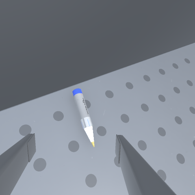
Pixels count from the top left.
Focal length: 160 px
Distance from pixel 191,180 to the marker at 83,114 (inches)?
=> about 8.1 inches
In this picture, how far from the camera is pixel 98,20 (inches)?
=> about 19.1 inches
How far back from the lens is the marker at 83,114 (inches)?
=> about 9.5 inches
Estimate the distance between the camera and pixel 79,164. Give it in inches.
=> about 8.7 inches
Depth to pixel 35,175, please. Give it in inches.
=> about 7.7 inches
